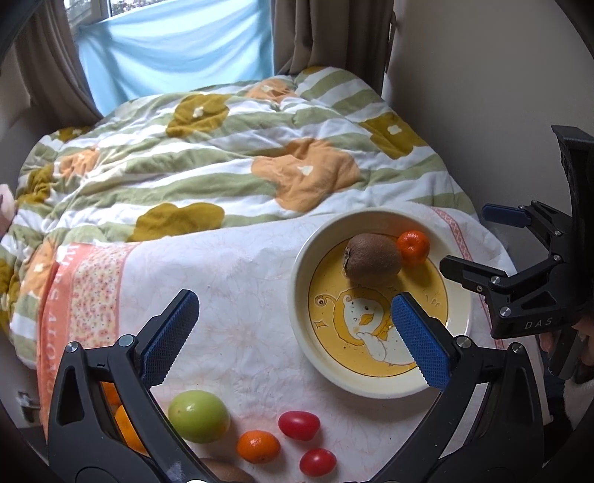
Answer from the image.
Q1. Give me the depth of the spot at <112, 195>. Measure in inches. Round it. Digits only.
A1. 21

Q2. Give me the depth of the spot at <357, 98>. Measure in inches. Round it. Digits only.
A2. 30

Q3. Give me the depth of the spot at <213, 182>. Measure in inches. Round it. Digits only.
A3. 21

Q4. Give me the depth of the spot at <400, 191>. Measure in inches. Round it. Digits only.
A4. 21

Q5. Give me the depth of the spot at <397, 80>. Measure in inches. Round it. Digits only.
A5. 36

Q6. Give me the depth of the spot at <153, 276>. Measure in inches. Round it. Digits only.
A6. 9

